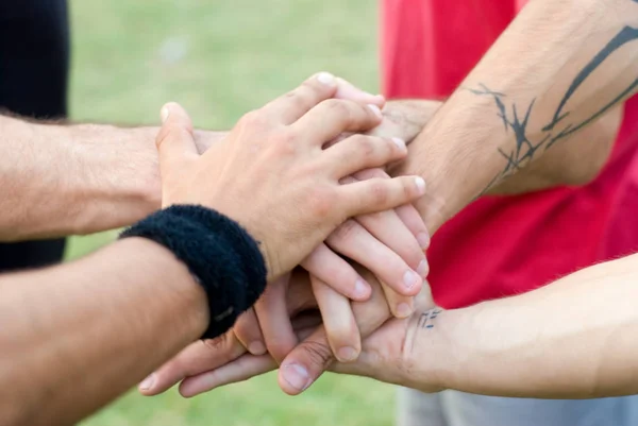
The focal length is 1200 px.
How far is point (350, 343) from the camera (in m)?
0.768
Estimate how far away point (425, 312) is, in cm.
79.4
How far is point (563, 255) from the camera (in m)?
0.877
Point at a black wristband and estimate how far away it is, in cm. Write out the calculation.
Pixel: (211, 258)
Opposite edges: (165, 209), (253, 303)
Size in the image = sqrt((253 - 165)^2 + (303 - 209)^2) = 129 px
Actual size: about 7.2 cm
Depth = focal length * actual size / size in the image = 1200 * 7.2 / 129 = 67.0 cm
